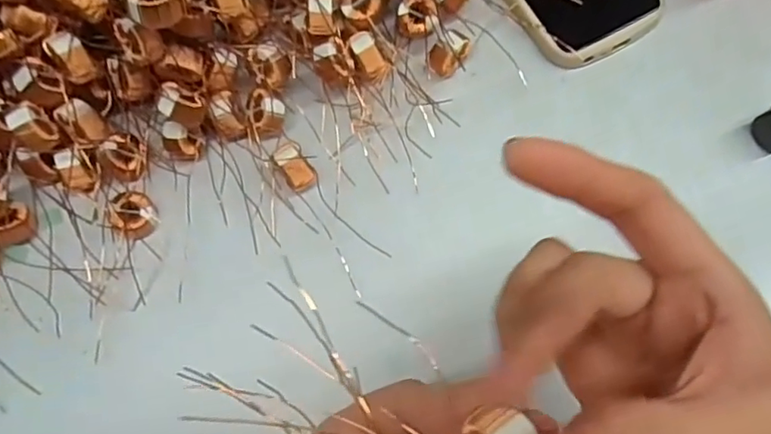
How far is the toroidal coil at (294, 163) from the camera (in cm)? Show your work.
Edge pixels: (280, 143), (309, 189)
Actual span ≈ 3.0 cm
Span in the image = sqrt((309 - 280)^2 + (189 - 143)^2) = 54 px
Focal length ≈ 580 px
Distance from the camera = focal length * actual span / span in the image = 580 * 3.0 / 54 = 32.2 cm
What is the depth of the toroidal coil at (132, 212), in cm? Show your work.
Edge pixels: (106, 213), (157, 213)
Actual span ≈ 2.8 cm
Span in the image = 157 - 106 = 51 px
Distance from the camera = focal length * actual span / span in the image = 580 * 2.8 / 51 = 31.8 cm
